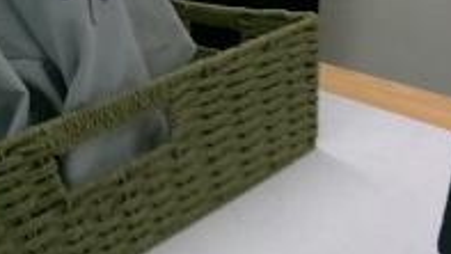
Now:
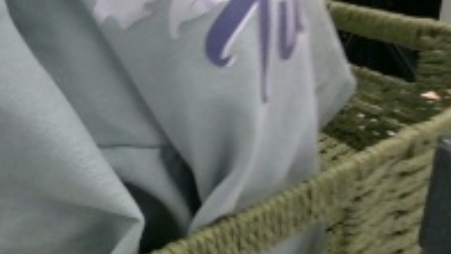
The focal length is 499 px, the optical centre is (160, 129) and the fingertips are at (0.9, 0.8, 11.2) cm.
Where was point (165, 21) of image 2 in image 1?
out of view
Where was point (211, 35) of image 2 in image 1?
out of view
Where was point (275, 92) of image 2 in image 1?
[101, 20]
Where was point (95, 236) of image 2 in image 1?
[3, 116]
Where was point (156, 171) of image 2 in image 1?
[41, 75]
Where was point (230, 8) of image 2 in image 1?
out of view
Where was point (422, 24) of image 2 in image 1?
[238, 11]
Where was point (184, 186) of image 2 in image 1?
[59, 87]
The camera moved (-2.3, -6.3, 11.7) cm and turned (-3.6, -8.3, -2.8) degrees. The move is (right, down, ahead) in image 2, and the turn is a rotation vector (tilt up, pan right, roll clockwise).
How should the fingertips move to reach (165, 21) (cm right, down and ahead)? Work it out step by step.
Same point in image 1: out of view, so can't triangulate
Estimated depth ≈ 14.6 cm
Right of the camera = (x - centre x) · depth / focal length = (165 - 160) · 14.6 / 499 = 0.1 cm
Down from the camera = (y - centre y) · depth / focal length = (21 - 129) · 14.6 / 499 = -3.2 cm
From the fingertips = (right, down, depth) - fingertips = (0.1, -3.2, 14.6) - (0.9, 0.8, 11.2) = (-0.8, -4.0, 3.4) cm
If I closed now, would that point be between the fingertips? no
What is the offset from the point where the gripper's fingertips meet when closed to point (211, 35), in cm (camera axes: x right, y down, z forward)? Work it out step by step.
Same point in image 1: out of view, so can't triangulate
Estimated depth ≈ 14.9 cm
Right of the camera = (x - centre x) · depth / focal length = (211 - 160) · 14.9 / 499 = 1.5 cm
Down from the camera = (y - centre y) · depth / focal length = (35 - 129) · 14.9 / 499 = -2.8 cm
From the fingertips = (right, down, depth) - fingertips = (1.5, -2.8, 14.9) - (0.9, 0.8, 11.2) = (0.6, -3.6, 3.7) cm
If I closed now, would that point be between the fingertips? no
